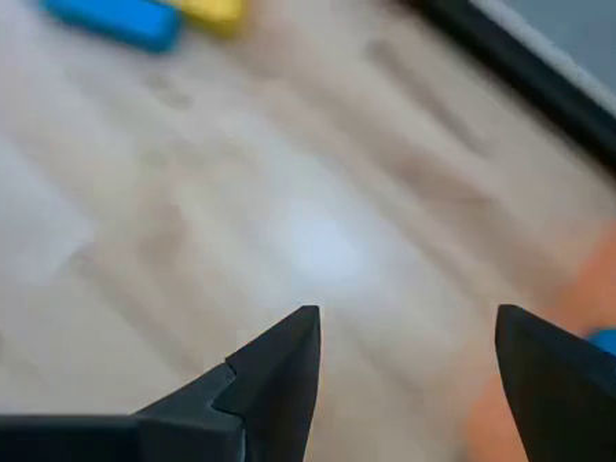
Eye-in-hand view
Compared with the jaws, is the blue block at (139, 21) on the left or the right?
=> left
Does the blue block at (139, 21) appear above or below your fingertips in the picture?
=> above
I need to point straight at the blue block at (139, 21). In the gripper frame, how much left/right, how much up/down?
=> left by 0.137m, up by 0.089m
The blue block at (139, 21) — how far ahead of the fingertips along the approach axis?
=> roughly 0.182m
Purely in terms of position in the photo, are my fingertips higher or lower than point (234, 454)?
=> higher
